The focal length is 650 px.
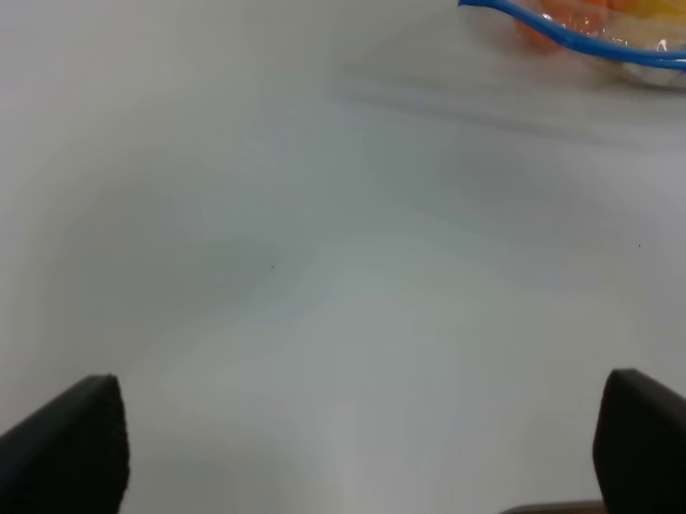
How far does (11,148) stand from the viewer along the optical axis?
0.476 meters

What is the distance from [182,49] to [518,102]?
282 mm

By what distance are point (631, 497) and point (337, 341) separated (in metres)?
0.290

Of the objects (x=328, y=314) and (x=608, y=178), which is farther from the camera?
(x=608, y=178)

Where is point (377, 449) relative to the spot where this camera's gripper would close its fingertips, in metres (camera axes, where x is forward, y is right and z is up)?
(0.234, 0.012, -0.073)

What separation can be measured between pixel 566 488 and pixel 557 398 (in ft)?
0.170

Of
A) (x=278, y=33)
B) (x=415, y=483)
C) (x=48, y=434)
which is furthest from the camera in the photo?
(x=278, y=33)

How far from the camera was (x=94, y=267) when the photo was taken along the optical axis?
1.376 feet

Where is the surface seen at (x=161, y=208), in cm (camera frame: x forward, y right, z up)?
(45.0, -12.9, 3.7)

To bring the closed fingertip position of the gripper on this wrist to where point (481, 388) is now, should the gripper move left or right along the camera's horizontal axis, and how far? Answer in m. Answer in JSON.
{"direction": "right", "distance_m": 0.074}

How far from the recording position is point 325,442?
35.8 centimetres

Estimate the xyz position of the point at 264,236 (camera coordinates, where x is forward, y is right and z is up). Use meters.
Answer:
(0.440, -0.058, 0.017)

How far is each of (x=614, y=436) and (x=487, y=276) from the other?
0.316m

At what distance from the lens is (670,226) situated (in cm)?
46.1

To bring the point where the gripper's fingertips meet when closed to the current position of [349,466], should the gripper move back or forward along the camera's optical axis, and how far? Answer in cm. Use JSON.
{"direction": "forward", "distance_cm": 22.7}

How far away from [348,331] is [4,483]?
0.319 metres

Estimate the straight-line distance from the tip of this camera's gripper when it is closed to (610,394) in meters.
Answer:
0.045

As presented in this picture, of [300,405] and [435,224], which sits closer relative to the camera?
[300,405]

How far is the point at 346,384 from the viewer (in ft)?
1.244

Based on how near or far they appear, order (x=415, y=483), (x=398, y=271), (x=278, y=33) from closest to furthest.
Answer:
(x=415, y=483), (x=398, y=271), (x=278, y=33)

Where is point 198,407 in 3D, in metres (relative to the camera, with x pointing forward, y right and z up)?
(0.367, -0.084, -0.082)

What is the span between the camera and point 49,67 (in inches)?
20.83

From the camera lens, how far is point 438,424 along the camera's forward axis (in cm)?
36.8

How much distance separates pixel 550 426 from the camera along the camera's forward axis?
1.214 feet

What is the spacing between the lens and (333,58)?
1.813 ft

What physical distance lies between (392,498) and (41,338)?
0.224 meters
